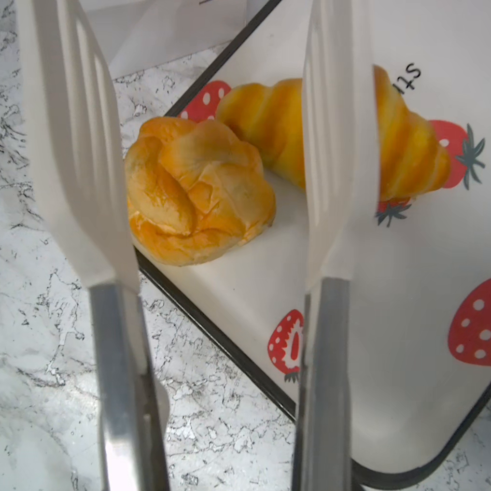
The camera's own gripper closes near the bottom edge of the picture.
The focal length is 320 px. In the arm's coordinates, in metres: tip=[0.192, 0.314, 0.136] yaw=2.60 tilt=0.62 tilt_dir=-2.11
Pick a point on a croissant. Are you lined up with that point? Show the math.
Croissant: pixel (262, 111)
Spot straight below the gripper: (248, 394)
Offset right in the image ~ 0.008 m
Offset up in the image ~ 0.163 m
Image right, in the arm's axes = (cos(yaw), sin(yaw)) = (cos(2.60), sin(2.60)) = (-0.857, 0.516)
Image up, in the arm's axes = (-sin(yaw), cos(yaw)) = (-0.516, -0.857)
Move = offset right * image right + offset up * image up = 0.008 * (-0.857, 0.516) + 0.163 * (-0.516, -0.857) = (-0.091, -0.136) m
Goal = tip + move = (0.192, 0.314) + (-0.091, -0.136) = (0.101, 0.178) m
Distance to move = sqrt((-0.091)**2 + (-0.136)**2) = 0.164 m
Lined up (within 0.02 m)? 0.164 >= 0.02, so no
